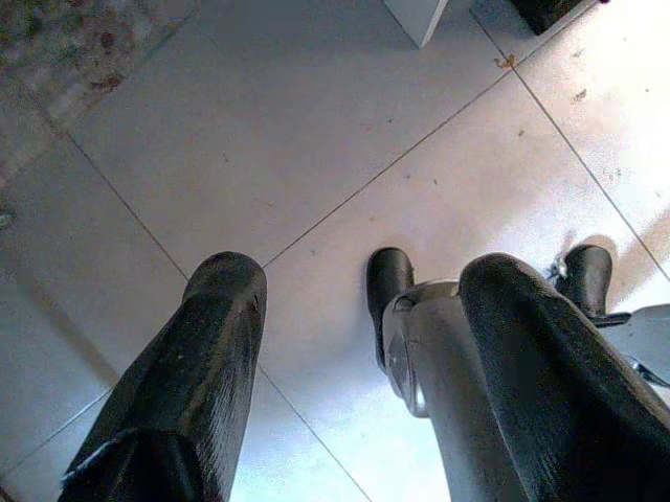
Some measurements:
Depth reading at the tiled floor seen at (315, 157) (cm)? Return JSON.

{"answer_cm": 63.6}

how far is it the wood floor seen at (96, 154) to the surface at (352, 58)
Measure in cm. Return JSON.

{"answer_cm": null}

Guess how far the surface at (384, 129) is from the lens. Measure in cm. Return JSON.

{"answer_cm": 62.6}

